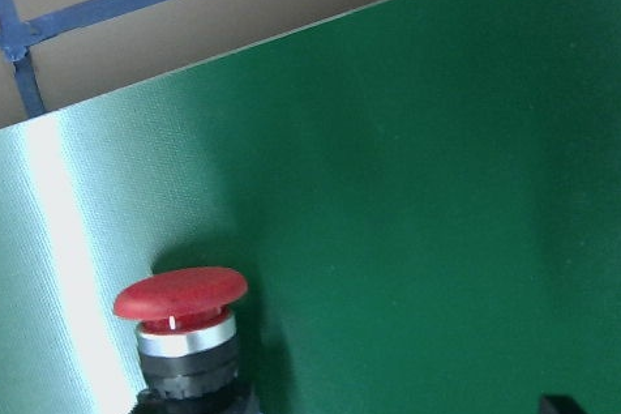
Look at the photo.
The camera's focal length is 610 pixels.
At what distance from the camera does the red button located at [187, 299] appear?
In this image, the depth of the red button located at [187, 299] is roughly 175 millimetres.

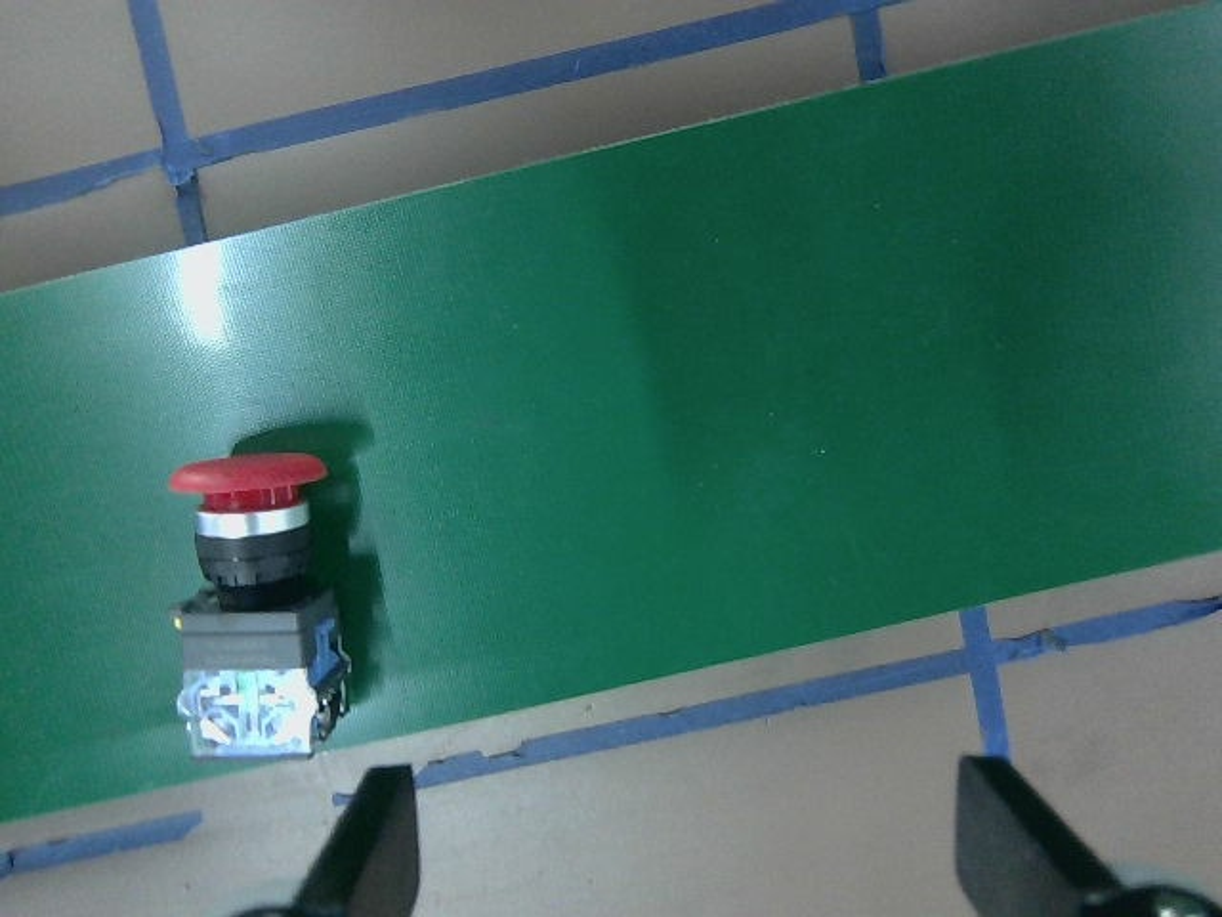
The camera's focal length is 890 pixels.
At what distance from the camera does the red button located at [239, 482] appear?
In this image, the depth of the red button located at [239, 482] is roughly 234 millimetres.

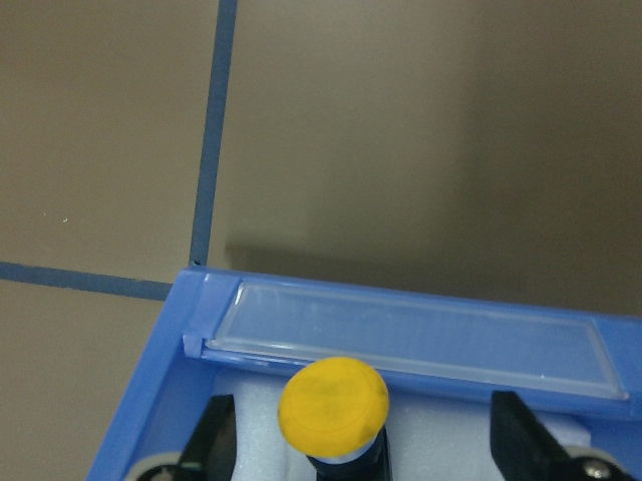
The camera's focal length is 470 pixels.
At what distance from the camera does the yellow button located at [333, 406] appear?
In this image, the depth of the yellow button located at [333, 406] is roughly 151 millimetres.

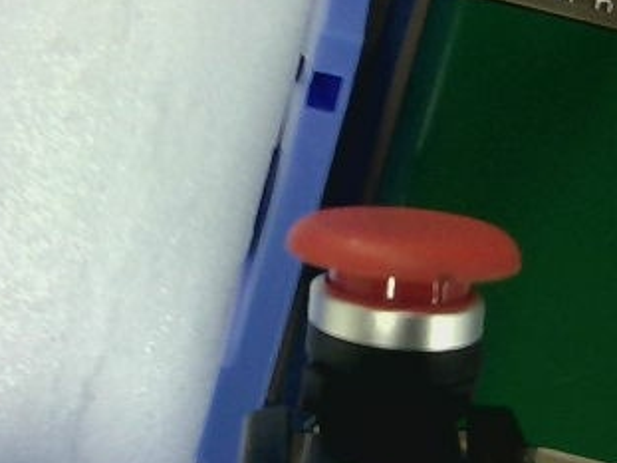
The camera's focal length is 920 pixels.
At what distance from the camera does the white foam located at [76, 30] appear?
In this image, the depth of the white foam located at [76, 30] is roughly 360 millimetres.

